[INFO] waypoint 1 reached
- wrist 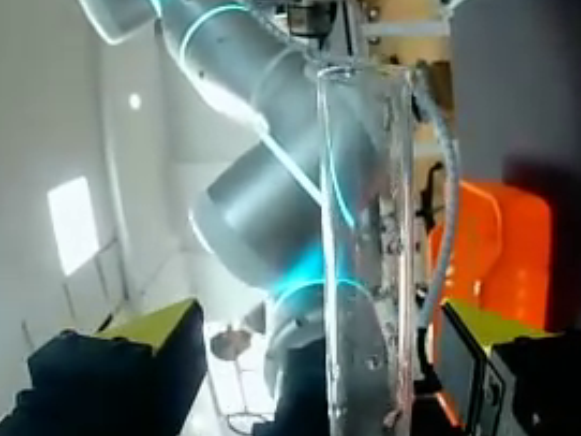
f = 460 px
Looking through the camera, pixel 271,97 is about 380 mm away.
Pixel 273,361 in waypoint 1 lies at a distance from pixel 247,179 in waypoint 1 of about 146 mm.
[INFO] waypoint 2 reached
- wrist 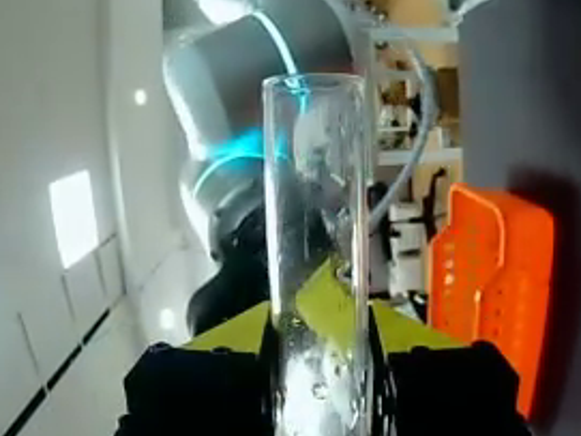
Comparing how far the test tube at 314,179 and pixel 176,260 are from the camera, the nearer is the test tube at 314,179.
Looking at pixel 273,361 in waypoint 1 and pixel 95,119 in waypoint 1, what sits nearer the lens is pixel 273,361 in waypoint 1.
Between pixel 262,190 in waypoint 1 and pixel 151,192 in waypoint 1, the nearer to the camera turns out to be pixel 262,190 in waypoint 1.
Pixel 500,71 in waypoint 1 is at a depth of 465 mm.
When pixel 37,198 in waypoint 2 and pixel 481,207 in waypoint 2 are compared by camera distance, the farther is pixel 37,198 in waypoint 2.
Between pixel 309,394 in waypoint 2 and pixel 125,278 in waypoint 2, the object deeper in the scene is pixel 125,278 in waypoint 2.
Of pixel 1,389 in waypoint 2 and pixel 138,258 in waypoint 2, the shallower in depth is pixel 1,389 in waypoint 2.
